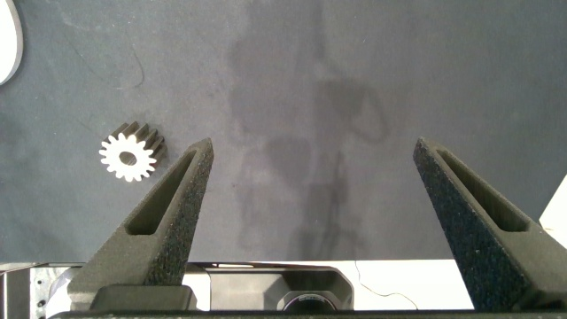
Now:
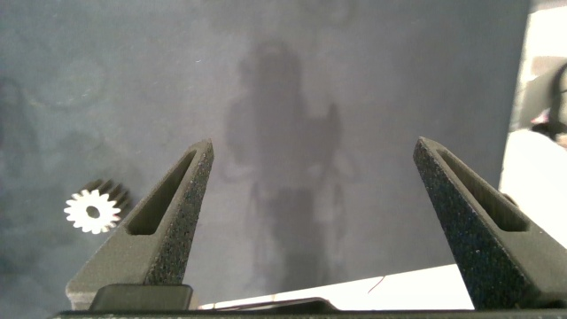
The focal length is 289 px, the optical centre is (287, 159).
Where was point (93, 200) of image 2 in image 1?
[129, 146]
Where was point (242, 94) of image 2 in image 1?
[310, 49]
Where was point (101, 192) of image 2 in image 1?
[138, 139]
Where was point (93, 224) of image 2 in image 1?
[127, 171]
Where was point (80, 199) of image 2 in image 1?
[115, 143]
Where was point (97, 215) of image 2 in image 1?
[132, 162]
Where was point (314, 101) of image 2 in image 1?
[388, 71]
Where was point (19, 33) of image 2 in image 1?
out of view
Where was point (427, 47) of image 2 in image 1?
[538, 25]
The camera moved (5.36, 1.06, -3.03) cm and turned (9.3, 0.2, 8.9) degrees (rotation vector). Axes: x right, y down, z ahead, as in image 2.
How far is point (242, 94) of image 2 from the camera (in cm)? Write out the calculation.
Same point in image 1: (310, 49)
Lens distortion: small
Corrected for the turn = (310, 49) rotated by (-9.3, -0.2, -8.9) degrees = (295, 98)
Parallax in x = 295 − 242 = 53 px
Pixels from centre = 295 − 287 = 8 px
Depth = (focal length × move right − pixels from centre × move ahead) ÷ parallax = (289 × 5.36 − 8 × (-3.03)) ÷ 53 = (1549.04 − (-24.24)) ÷ 53 = 1573.28 ÷ 53 = 29.7 cm
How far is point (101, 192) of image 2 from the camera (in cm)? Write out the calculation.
Same point in image 1: (138, 139)
Lens distortion: small
Corrected for the turn = (138, 139) rotated by (-9.3, -0.2, -8.9) degrees = (138, 210)
Parallax in x = 138 − 101 = 37 px
Pixels from centre = 138 − 287 = -149 px
Depth = (focal length × move right − pixels from centre × move ahead) ÷ parallax = (289 × 5.36 − (-149) × (-3.03)) ÷ 37 = (1549.04 − 451.47) ÷ 37 = 1097.57 ÷ 37 = 29.7 cm
